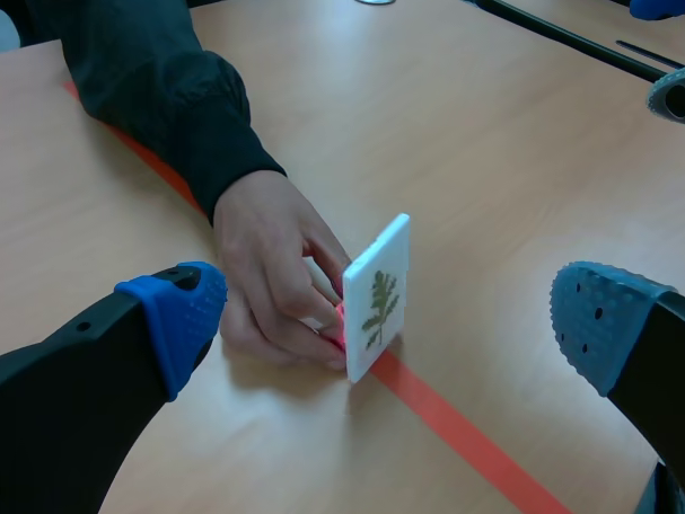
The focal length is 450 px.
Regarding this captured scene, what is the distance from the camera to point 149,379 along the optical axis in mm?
92

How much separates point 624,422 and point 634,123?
1.160 feet

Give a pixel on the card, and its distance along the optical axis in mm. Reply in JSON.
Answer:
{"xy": [378, 297], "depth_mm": 234}

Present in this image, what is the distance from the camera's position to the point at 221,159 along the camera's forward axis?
29.8 centimetres

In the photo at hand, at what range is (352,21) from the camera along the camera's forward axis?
56.2 cm

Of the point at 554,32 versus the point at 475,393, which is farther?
the point at 554,32

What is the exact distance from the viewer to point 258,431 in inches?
9.68

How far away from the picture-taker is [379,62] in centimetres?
50.4

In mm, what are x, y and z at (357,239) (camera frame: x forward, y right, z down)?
(339, 11, -13)

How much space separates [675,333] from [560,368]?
0.761 ft

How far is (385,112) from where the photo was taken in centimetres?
44.5

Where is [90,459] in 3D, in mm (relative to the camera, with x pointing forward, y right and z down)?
(77, -43, 35)

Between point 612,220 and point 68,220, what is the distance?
1.430ft

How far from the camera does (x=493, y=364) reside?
282 mm

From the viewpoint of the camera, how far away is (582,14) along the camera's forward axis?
0.666 metres

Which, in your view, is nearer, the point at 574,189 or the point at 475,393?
the point at 475,393

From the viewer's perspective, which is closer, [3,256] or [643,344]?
[643,344]

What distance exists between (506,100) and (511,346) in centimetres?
30.3
